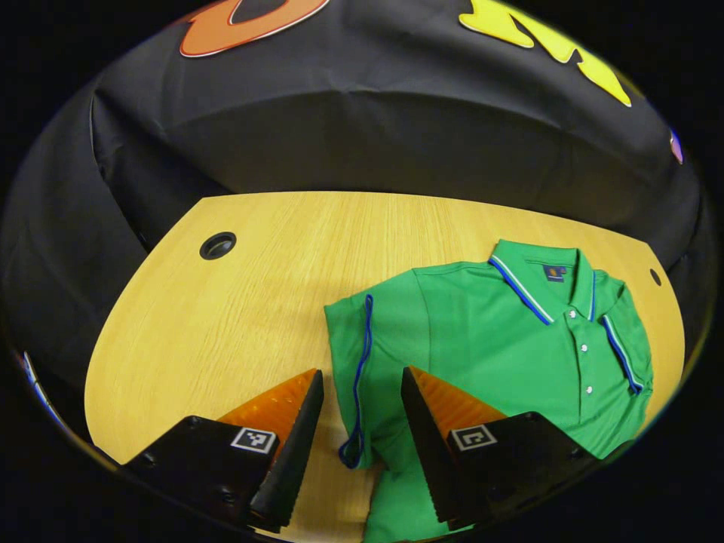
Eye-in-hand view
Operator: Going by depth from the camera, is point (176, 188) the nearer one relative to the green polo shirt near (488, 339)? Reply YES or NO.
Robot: NO
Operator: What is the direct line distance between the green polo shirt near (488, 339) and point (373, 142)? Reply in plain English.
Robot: Estimated: 29.5 centimetres.
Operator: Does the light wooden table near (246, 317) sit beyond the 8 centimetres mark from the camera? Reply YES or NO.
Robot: YES
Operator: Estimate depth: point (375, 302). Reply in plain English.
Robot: Around 20.5 centimetres.
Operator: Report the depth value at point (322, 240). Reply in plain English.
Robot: Close to 27.1 centimetres.
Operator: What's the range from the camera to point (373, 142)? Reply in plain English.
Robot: Looks like 28.1 centimetres.
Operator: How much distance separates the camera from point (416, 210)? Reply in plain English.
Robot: Point (416, 210) sits about 31.5 centimetres away.
